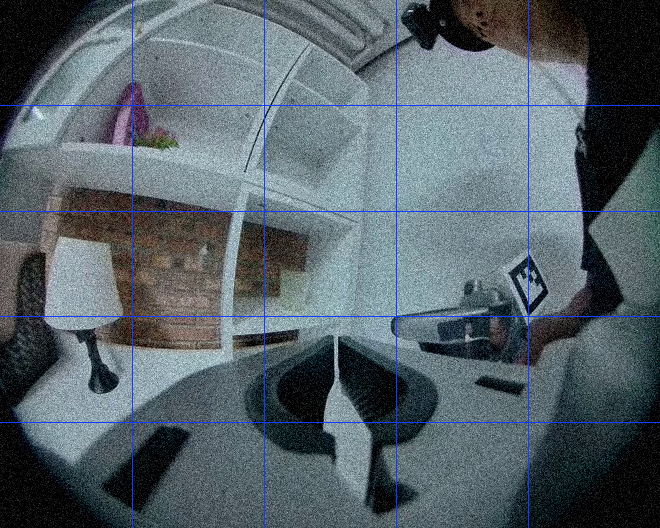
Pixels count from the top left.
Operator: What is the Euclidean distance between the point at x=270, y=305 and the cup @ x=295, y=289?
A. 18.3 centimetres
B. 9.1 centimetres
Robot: B. 9.1 centimetres
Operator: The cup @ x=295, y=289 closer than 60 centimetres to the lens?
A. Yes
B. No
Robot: A. Yes
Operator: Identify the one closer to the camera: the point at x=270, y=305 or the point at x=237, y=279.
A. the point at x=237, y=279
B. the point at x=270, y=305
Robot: B. the point at x=270, y=305
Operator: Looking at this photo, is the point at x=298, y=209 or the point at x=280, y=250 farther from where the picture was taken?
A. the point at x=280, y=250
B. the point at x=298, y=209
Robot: A. the point at x=280, y=250
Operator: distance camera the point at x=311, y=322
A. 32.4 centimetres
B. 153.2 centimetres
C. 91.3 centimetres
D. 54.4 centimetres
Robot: A. 32.4 centimetres
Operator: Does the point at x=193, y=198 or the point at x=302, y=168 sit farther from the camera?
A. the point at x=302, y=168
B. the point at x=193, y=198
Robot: A. the point at x=302, y=168
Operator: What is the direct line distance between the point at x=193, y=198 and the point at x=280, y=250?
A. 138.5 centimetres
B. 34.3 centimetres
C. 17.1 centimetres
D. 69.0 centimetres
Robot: B. 34.3 centimetres
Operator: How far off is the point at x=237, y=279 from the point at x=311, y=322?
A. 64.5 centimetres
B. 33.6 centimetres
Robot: B. 33.6 centimetres
